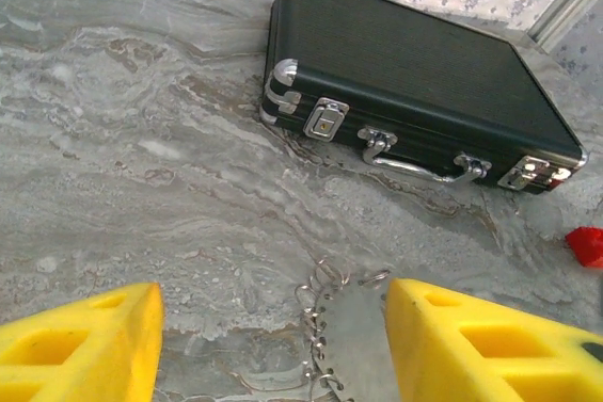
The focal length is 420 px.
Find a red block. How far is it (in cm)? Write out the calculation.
Pixel: (585, 241)
Endpoints: (584, 227), (584, 266)
Size in the image = 266 - 227 = 39 px
Actual size ≈ 3.4 cm
Depth = focal length · actual size / size in the image = 420 · 3.4 / 39 = 36.6 cm
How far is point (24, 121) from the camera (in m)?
0.303
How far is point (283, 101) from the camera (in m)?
0.343
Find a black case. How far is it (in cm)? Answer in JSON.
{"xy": [440, 102], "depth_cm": 35.8}
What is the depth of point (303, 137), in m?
0.381
